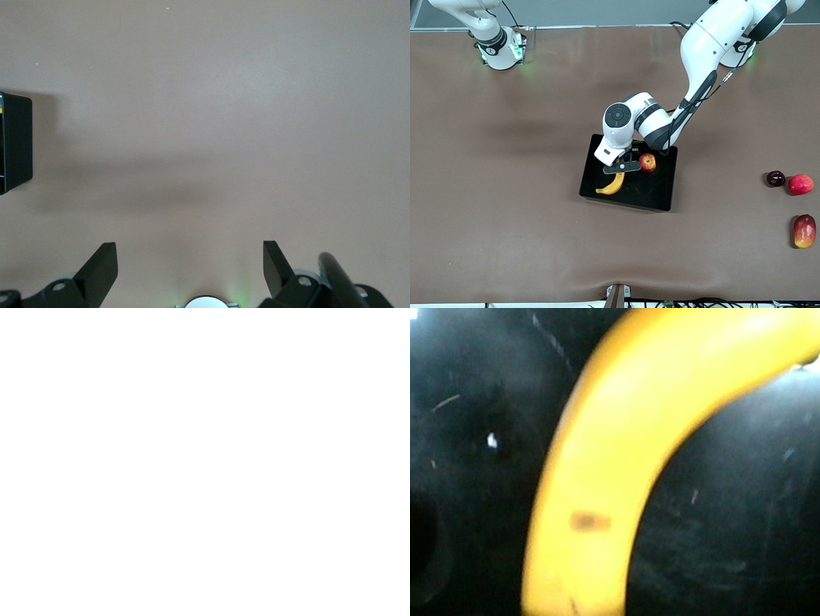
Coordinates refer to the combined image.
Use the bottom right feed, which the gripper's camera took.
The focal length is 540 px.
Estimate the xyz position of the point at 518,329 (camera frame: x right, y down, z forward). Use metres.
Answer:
(-0.034, -0.046, 0.188)

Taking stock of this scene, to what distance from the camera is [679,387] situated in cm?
14.1

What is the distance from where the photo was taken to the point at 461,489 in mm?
195

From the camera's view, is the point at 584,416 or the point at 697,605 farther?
the point at 697,605

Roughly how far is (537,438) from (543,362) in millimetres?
27

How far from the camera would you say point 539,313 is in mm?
187

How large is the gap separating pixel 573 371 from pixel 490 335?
0.031 m

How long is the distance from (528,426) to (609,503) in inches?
2.31

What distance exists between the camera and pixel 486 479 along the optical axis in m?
0.194

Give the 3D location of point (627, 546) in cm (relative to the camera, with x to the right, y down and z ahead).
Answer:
(0.4, 2.4, 15.5)

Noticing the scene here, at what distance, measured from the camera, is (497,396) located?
19.1cm

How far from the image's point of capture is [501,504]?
0.195 meters

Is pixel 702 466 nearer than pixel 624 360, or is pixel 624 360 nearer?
pixel 624 360

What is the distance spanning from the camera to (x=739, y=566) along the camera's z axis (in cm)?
20.0

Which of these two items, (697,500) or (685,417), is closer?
(685,417)

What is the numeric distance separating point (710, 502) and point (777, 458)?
0.028m

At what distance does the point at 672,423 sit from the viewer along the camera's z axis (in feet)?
0.475
